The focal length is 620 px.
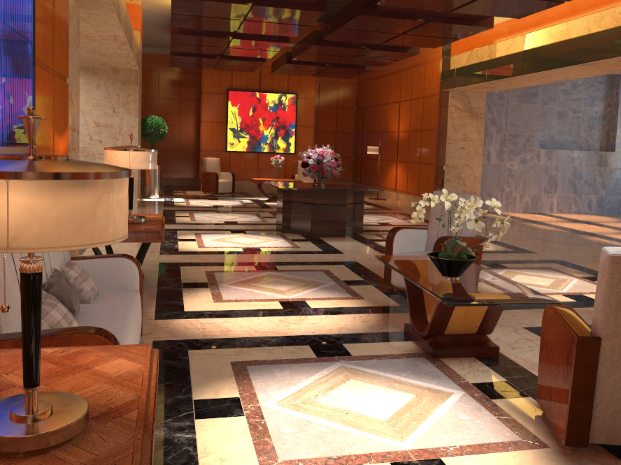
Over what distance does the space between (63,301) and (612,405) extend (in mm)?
2631

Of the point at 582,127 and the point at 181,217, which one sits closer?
the point at 181,217

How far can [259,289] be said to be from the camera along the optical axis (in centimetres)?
584

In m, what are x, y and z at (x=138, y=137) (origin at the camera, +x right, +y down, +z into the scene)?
(-3.43, -1.89, 12.32)

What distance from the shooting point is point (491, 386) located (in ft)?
11.9

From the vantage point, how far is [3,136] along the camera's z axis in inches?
130

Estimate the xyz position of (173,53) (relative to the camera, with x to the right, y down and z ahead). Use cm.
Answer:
(-309, -404, 1382)

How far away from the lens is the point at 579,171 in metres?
14.8

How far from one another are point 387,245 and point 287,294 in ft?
3.61

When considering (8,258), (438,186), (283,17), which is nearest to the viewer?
(8,258)

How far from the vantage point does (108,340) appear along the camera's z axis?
2463 mm

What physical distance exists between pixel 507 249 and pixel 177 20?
6194 millimetres

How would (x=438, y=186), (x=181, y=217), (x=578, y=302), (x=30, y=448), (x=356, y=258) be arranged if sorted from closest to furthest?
(x=30, y=448), (x=578, y=302), (x=356, y=258), (x=181, y=217), (x=438, y=186)

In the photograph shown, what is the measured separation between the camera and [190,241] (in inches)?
333

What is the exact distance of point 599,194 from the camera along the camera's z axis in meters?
15.0

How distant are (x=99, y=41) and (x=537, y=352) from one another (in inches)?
289

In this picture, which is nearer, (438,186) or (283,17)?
(283,17)

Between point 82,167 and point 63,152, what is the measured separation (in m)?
4.46

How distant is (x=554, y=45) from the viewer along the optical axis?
969 centimetres

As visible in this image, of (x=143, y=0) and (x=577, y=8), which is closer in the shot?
(x=577, y=8)

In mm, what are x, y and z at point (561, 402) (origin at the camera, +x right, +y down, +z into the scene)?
(1162, 786, 2884)

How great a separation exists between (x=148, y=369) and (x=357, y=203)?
7951mm

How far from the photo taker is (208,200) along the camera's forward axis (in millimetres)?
14813
